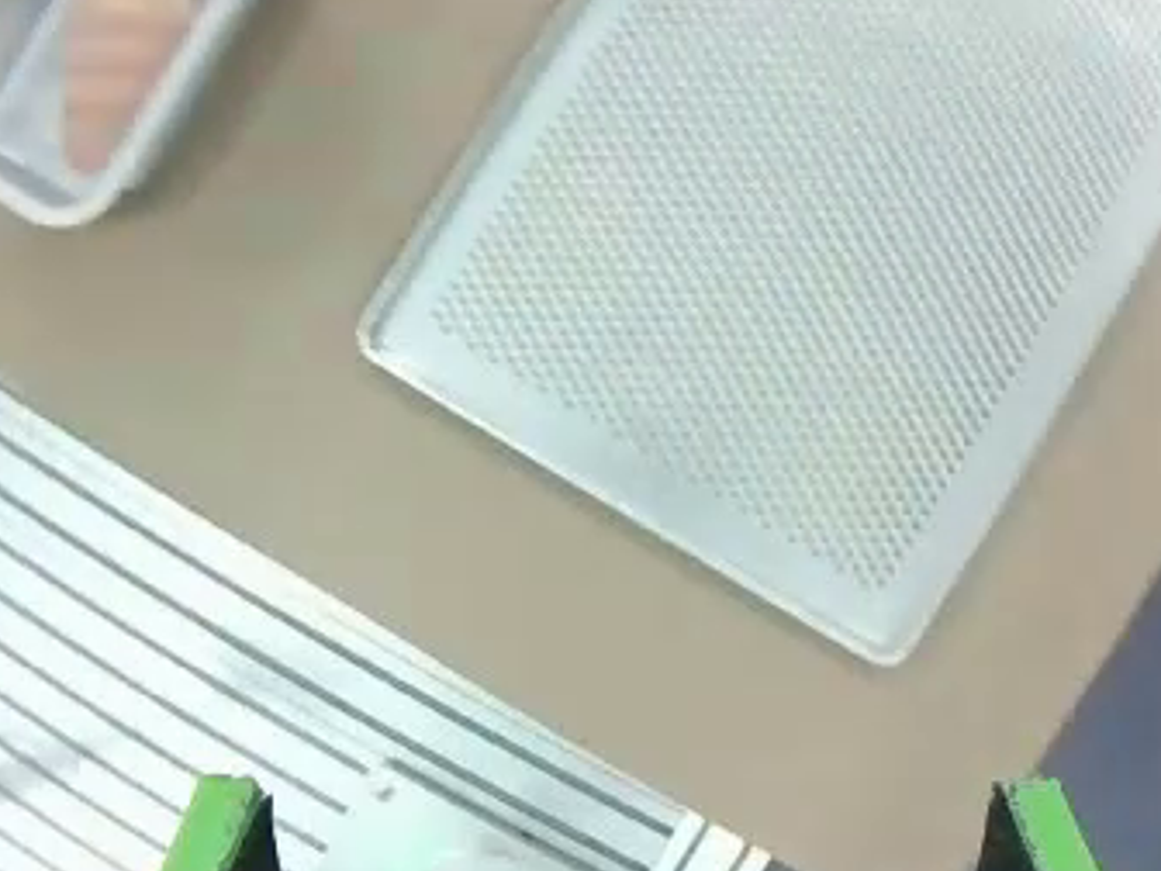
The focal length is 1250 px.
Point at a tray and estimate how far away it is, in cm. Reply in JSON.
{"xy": [782, 247], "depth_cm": 59.2}
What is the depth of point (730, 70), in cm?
58.9
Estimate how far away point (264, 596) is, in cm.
74.2
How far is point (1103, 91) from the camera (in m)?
0.589
